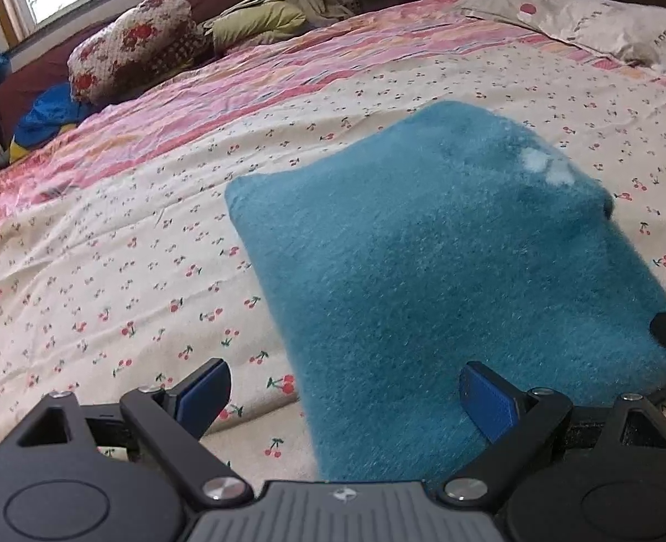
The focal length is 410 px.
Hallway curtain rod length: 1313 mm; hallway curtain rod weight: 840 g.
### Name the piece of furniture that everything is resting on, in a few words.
A bed.

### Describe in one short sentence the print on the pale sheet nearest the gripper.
It has small red cherries with green details scattered over a cream background.

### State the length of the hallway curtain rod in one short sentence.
The hallway curtain rod is 1313 mm long.

### From the viewpoint of this shot, is the cherry-print bedsheet seen at (130,274) under 210 mm away? True or false?
False

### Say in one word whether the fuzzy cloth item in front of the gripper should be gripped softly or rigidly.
Softly

